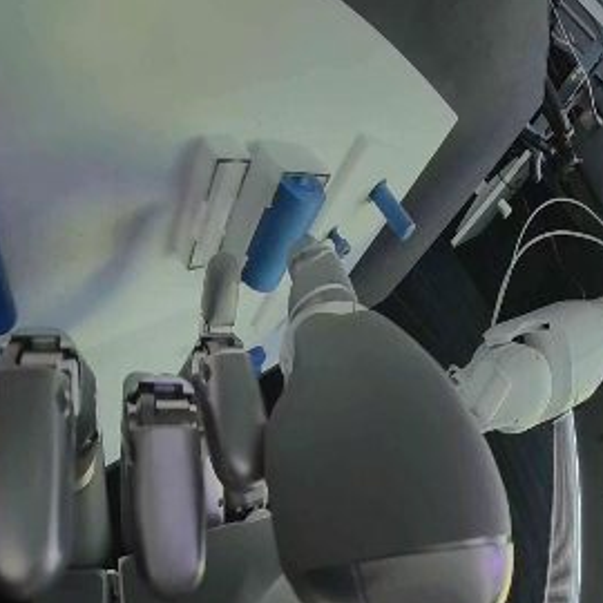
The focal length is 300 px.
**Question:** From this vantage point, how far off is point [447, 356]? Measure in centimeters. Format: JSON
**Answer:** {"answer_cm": 156.8}

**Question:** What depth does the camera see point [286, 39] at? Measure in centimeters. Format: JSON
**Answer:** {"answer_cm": 10.5}

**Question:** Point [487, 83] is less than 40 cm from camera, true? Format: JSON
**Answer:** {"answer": true}

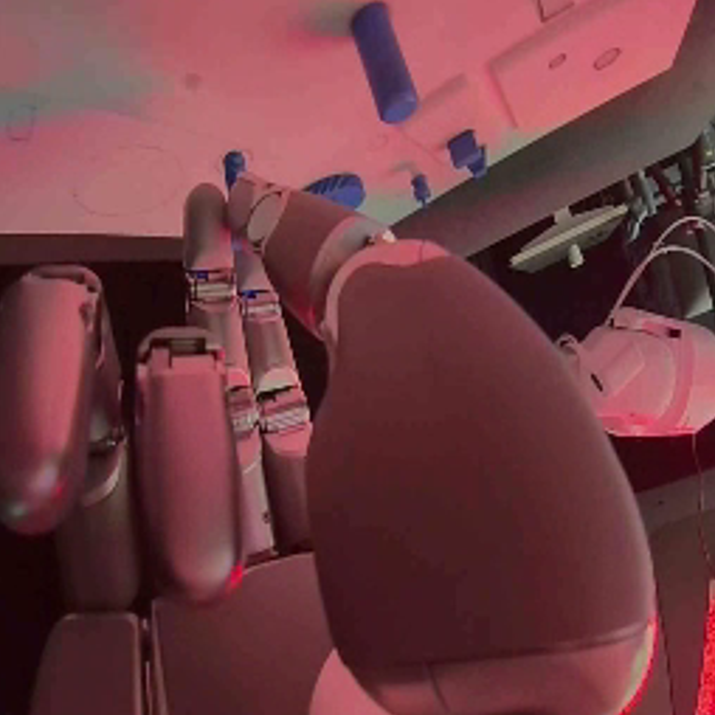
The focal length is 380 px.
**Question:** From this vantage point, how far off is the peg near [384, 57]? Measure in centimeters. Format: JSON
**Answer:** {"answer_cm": 12.2}

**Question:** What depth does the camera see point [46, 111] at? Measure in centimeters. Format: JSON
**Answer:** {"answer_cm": 11.2}

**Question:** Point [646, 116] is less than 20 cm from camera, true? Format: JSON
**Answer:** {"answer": false}

